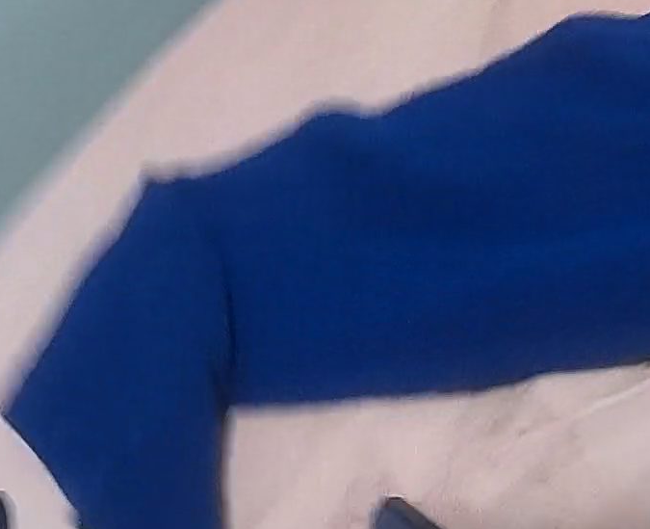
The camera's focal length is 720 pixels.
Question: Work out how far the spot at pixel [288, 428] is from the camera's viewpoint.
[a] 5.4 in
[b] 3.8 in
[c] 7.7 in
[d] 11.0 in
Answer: c

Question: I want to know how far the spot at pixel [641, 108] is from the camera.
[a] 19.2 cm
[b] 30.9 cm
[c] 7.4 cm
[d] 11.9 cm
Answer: a

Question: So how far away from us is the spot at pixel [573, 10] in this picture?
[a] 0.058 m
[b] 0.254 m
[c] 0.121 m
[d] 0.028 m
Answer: b

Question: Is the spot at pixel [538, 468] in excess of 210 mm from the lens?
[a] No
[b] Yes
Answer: a

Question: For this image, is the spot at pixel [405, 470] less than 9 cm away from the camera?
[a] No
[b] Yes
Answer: a

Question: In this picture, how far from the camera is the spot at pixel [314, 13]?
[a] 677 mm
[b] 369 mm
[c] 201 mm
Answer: b

